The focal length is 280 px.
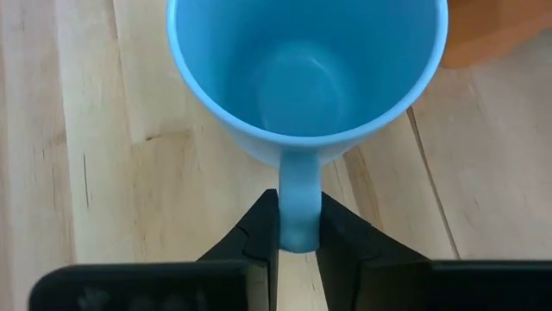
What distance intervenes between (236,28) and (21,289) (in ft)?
0.695

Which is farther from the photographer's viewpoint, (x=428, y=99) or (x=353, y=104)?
(x=428, y=99)

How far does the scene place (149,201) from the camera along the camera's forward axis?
0.591 ft

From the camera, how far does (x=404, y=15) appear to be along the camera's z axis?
0.093m

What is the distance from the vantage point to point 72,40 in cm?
20.6

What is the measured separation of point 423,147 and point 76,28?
25.5cm

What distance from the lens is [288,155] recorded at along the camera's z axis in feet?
0.296

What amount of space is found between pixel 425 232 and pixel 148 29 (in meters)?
0.225

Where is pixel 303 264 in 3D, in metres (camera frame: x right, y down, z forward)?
(0.016, 0.063, 0.163)

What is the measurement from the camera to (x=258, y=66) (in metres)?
0.146

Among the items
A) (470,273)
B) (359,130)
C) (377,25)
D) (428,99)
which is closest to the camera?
(470,273)

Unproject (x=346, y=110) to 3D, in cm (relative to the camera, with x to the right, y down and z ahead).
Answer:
(3.5, -2.2, 14.0)

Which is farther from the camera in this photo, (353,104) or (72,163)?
(72,163)

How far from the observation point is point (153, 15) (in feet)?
0.662

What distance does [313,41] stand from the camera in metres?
0.140

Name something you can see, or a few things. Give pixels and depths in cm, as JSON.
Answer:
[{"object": "blue mug", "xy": [307, 73], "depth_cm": 14.7}]

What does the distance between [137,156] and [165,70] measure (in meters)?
0.062

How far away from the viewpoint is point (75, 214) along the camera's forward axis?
18.4 cm
